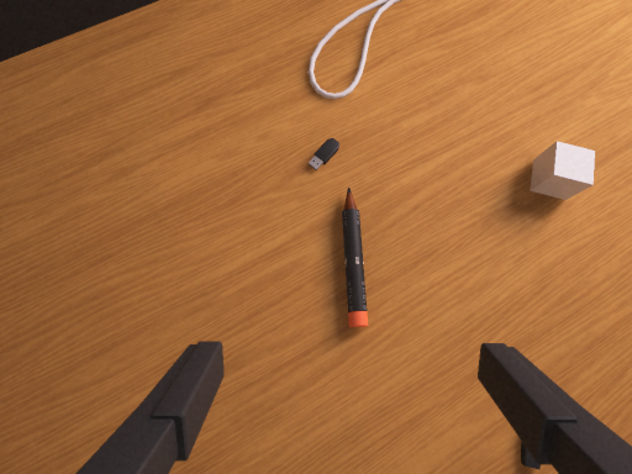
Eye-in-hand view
Prompt: Is pixel (593, 354) positioned less than 6 inches from the arm's fingertips? Return a boolean.
Response: false

Prompt: In this wrist-cam shot, is the marker at (354, 264) right of the fingers? Return a boolean.
Response: true

Prompt: Can you see if the block at (563, 170) is left of the fingertips? Return a boolean.
Response: false

Prompt: Pixel (351, 335) - right of the hand or not? Return a boolean.
Response: true

Prompt: How far is pixel (103, 148) displaced sideways from the gripper fingers?
Response: 9.7 inches left, approximately.

Prompt: In the direction the gripper is pointing, how far off is the plug at (324, 153)?
Response: 11.9 inches or so.

